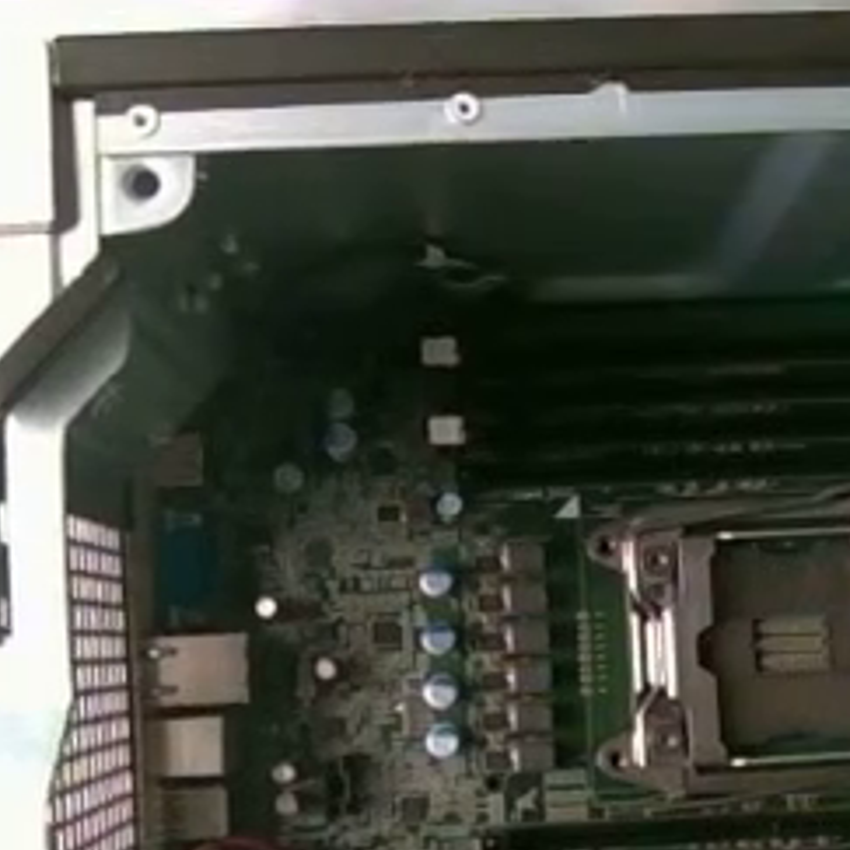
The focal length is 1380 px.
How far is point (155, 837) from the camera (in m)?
0.33
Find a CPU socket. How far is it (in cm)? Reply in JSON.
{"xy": [792, 624], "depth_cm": 36.0}
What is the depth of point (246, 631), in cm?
35.6
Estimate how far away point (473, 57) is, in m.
0.21
